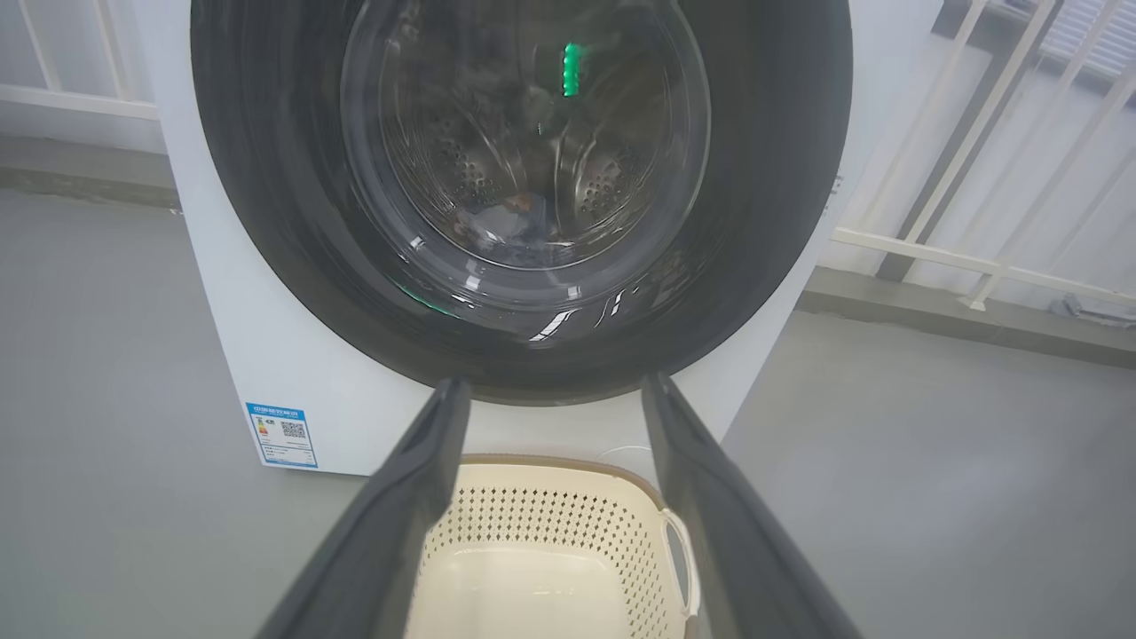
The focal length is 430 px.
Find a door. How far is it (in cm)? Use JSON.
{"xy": [265, 223], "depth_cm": 33.0}
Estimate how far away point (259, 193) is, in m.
0.315
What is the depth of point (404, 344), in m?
0.397
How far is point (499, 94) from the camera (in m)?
0.357
